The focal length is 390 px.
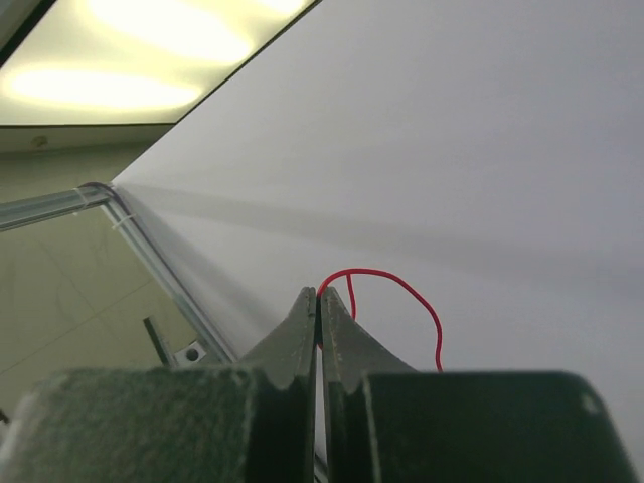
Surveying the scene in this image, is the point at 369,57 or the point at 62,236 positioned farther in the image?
the point at 62,236

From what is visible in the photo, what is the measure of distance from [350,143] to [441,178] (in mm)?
153

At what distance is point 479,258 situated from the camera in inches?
24.93

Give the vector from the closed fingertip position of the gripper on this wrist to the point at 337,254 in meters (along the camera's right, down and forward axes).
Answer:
(0.026, -0.005, 0.537)

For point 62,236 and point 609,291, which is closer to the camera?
point 609,291

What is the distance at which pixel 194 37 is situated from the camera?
8.830ft

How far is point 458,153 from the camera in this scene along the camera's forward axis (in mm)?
596

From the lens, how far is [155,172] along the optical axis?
724 mm

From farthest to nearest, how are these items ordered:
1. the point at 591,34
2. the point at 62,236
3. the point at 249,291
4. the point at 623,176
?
the point at 62,236 → the point at 249,291 → the point at 623,176 → the point at 591,34

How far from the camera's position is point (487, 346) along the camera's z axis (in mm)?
674

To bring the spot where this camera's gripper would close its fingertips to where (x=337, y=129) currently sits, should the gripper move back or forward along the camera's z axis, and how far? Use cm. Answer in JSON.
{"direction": "forward", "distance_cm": 47.8}

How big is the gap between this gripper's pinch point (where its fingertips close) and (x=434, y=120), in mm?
516

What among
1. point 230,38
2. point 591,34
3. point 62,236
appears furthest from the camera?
point 230,38

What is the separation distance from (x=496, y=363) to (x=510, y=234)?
232 mm

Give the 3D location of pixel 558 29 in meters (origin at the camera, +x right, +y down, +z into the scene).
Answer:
(0.317, -0.292, 0.522)

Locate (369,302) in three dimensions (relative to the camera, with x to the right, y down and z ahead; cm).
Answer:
(8.2, 9.9, 69.6)

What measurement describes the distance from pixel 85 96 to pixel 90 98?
0.181 ft

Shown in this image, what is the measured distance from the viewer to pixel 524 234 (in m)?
0.607

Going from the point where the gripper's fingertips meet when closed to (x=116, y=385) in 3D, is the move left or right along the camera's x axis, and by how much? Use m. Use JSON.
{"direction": "left", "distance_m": 0.016}

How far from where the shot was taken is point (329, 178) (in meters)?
0.652

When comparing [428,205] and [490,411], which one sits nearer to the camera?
[490,411]

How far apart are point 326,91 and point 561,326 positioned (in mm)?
538

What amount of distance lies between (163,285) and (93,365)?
2170mm

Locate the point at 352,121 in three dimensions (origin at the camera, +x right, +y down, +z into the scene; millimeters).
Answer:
(46, -198, 619)

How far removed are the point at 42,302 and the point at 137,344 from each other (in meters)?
0.644

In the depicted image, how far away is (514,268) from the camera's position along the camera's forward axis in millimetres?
625

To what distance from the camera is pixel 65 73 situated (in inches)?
89.70
